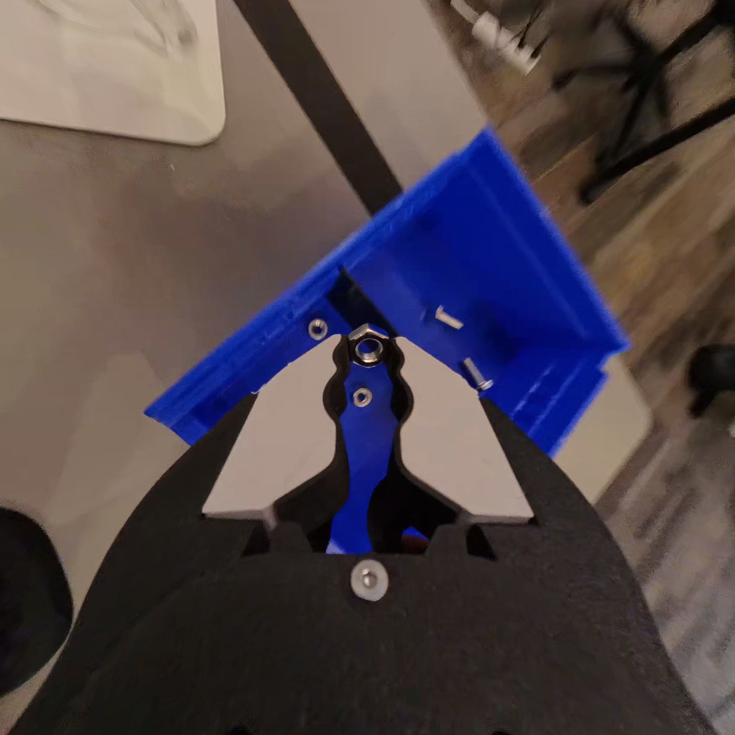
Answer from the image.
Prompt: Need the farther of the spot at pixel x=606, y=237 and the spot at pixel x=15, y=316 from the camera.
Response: spot at pixel x=606, y=237

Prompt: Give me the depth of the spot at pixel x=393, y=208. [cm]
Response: 19.2

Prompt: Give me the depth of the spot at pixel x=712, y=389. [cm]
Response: 155.3

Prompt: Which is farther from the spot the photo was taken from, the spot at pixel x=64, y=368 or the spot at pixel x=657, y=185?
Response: spot at pixel x=657, y=185

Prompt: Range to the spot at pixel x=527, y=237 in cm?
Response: 25.4

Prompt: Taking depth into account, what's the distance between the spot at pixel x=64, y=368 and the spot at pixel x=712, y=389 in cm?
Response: 236.9

